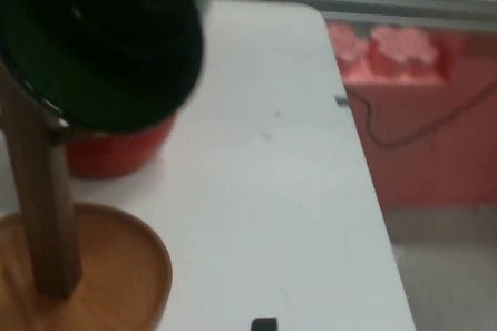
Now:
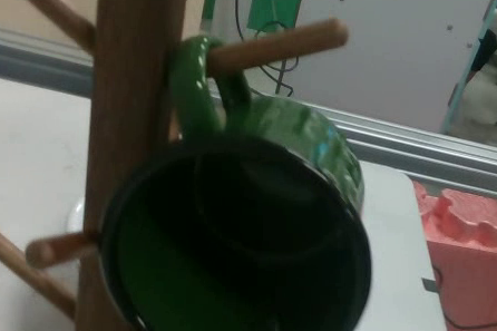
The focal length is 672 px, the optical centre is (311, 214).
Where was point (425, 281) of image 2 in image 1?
[337, 97]
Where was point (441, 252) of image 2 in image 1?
[376, 91]
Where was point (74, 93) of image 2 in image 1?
out of view
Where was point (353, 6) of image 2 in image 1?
out of view
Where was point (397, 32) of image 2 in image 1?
out of view
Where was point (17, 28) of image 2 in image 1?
out of view
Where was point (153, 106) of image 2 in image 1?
out of view
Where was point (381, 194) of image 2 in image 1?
[293, 30]
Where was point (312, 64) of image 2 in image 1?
out of view
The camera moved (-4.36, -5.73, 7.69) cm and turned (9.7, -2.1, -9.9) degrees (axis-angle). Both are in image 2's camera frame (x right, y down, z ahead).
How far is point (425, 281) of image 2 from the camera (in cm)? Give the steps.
Match in image 1: (337, 97)
Lens distortion: small
Corrected for the turn = (337, 97) rotated by (-9.7, 2.1, 9.9) degrees = (371, 219)
Disparity in y = 219 - 281 = -62 px
Pixels from centre = 219 - 214 = 5 px
Depth = (focal length × move down - pixels from centre × move ahead) / disparity = (672 × (-5.73) - 5 × 7.69) / (-62) = (-3850.56 - 38.45) / (-62) = -3889.01 / (-62) = 62.7 cm
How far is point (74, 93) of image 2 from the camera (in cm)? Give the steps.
Match in image 1: out of view, so can't triangulate
Depth ≈ 95.5 cm
